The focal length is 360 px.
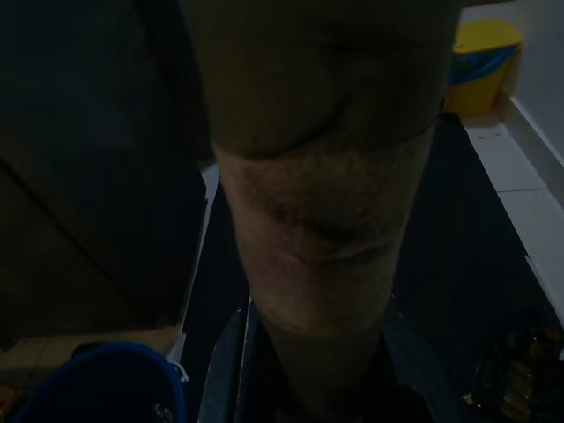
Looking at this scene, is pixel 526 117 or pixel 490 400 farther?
pixel 526 117

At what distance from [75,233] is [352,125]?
2.067 feet

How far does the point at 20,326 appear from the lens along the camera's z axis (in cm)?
86.2

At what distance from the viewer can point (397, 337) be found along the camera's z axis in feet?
0.216

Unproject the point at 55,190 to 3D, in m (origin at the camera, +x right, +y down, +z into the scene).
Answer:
(-0.336, -0.025, 0.527)

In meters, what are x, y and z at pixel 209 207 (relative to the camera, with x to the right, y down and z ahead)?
(-0.234, 0.000, 1.139)

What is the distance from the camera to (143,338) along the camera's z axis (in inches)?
34.02

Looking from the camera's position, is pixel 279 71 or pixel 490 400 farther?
pixel 490 400

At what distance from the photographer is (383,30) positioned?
76 mm

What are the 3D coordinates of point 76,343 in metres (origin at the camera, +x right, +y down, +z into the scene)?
(-0.511, 0.336, 0.880)

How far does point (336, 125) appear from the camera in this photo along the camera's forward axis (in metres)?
0.086

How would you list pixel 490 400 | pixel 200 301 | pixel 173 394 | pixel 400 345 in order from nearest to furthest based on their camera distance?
pixel 400 345 < pixel 173 394 < pixel 490 400 < pixel 200 301

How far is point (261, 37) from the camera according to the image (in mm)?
77

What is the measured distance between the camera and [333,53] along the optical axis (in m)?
0.078

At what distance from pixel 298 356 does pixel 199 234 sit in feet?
3.310

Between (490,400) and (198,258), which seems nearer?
(490,400)

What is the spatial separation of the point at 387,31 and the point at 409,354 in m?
0.065

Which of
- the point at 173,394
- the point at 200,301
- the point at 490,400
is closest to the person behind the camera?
the point at 173,394

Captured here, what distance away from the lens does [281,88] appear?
82 millimetres

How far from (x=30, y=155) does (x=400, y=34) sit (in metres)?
0.547

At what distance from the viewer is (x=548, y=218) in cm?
92.7

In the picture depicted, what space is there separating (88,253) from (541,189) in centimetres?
113.3

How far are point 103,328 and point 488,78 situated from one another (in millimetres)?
1348
